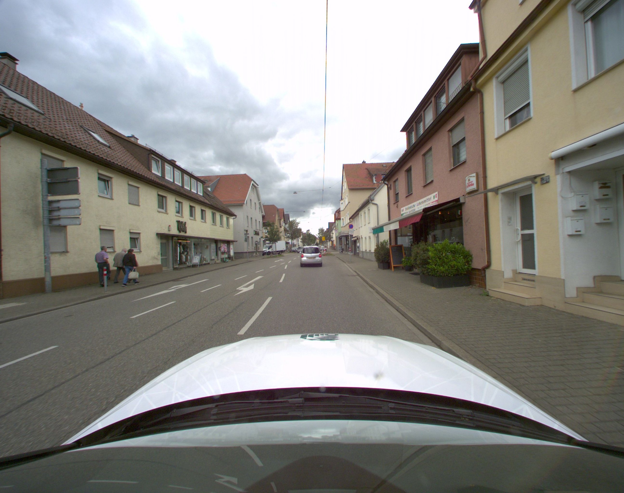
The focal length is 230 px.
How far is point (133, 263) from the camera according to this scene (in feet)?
34.9

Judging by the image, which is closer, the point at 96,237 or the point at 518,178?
the point at 518,178

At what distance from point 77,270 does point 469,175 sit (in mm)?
15646

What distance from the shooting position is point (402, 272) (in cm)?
1119

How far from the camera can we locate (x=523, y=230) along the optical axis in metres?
5.60

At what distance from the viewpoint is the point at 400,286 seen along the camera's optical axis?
788 centimetres

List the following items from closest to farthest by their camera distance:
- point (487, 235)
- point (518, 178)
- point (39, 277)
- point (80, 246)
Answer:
1. point (518, 178)
2. point (487, 235)
3. point (39, 277)
4. point (80, 246)

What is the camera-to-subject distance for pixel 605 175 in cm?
436

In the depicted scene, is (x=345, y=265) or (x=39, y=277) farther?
(x=345, y=265)

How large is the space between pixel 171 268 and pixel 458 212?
18.2m

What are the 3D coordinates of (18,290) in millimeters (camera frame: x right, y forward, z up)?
(-10343, 8100, -1539)

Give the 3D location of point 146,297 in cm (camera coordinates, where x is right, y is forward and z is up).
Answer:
(-578, 795, -177)

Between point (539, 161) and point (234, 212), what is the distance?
33917mm

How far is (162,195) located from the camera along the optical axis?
53.3ft

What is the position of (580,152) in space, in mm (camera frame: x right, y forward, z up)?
(4665, 4119, 1607)

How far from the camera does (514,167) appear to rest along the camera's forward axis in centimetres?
539

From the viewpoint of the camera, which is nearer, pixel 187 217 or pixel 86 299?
pixel 86 299

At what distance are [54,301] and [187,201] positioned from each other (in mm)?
13363

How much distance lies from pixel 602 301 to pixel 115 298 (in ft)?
41.4

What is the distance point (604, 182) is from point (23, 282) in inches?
642

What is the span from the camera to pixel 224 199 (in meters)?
34.2

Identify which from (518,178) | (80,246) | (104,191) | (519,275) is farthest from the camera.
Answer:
(104,191)

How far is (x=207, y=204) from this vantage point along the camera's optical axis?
72.8ft
